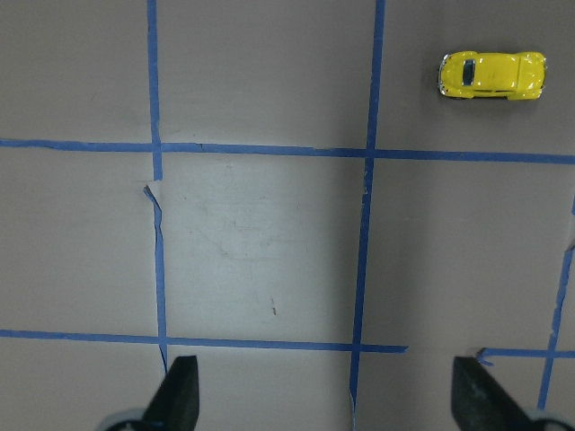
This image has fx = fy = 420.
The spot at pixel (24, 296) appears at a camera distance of 20 inches.
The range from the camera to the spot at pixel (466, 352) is 20 inches.
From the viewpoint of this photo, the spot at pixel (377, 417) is 21 inches away.
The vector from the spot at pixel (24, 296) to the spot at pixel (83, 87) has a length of 10 inches.
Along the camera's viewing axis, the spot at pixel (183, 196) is 19 inches out.
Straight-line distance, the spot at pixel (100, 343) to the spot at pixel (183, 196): 9 inches.
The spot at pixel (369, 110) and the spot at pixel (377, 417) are 15 inches apart.
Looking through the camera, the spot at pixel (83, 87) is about 18 inches away.
